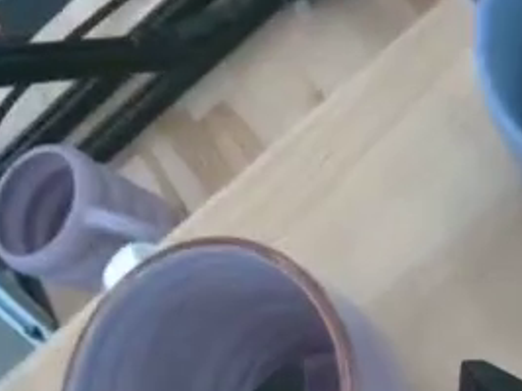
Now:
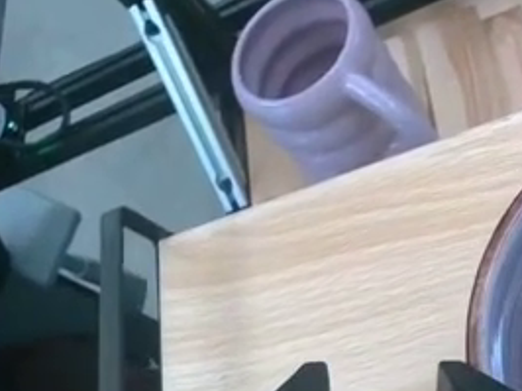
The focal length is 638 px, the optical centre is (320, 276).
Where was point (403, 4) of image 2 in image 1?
[127, 133]
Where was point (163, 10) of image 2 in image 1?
out of view
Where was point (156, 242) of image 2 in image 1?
out of view
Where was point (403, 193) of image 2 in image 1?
hidden
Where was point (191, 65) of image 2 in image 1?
out of view
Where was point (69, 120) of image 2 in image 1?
out of view
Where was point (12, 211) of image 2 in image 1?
out of view
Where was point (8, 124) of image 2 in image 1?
out of view
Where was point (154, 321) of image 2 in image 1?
out of view
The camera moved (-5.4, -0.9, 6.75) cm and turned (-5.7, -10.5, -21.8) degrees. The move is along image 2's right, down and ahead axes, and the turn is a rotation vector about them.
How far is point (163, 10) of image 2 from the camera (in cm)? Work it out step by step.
In image 1: out of view, so can't triangulate
Estimated depth ≈ 42.4 cm
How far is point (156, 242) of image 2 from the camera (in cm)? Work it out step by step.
In image 1: out of view, so can't triangulate
Estimated depth ≈ 28.5 cm
